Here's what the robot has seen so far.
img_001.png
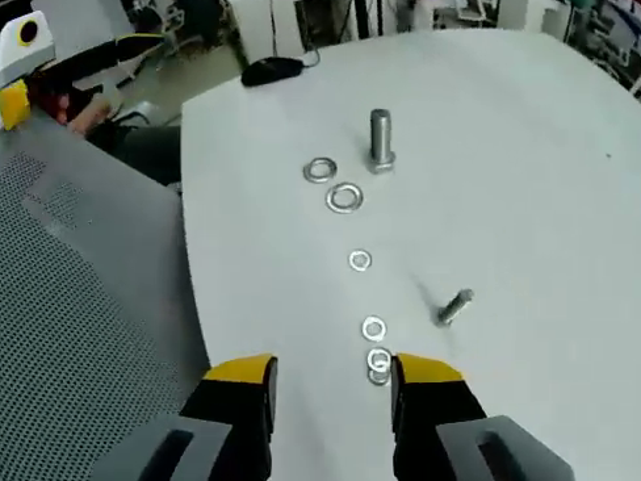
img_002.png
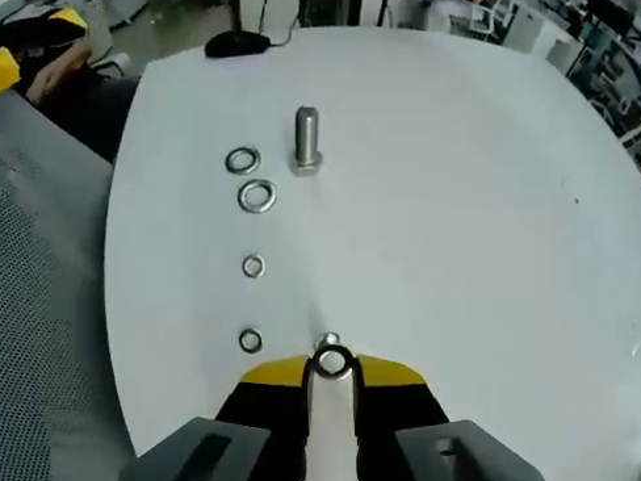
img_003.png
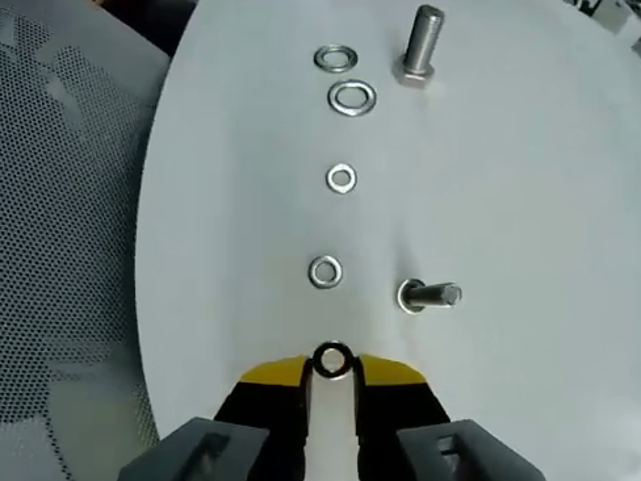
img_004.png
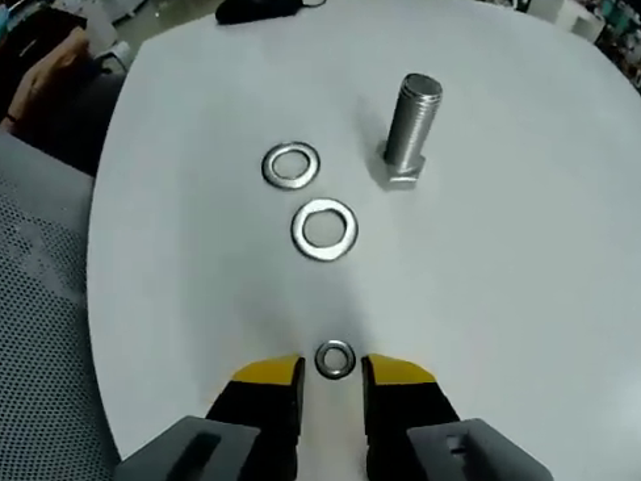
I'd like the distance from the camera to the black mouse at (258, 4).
approximately 23.7 cm
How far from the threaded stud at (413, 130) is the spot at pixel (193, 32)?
approximately 33.9 cm
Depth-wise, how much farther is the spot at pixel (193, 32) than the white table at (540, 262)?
approximately 12.3 cm
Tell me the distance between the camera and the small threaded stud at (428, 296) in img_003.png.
approximately 11.6 cm
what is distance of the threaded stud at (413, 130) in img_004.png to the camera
approximately 12.0 cm
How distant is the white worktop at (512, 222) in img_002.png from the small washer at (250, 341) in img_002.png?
approximately 28.8 cm
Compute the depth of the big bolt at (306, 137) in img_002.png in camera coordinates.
approximately 22.3 cm
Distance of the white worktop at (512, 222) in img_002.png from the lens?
approximately 25.3 cm
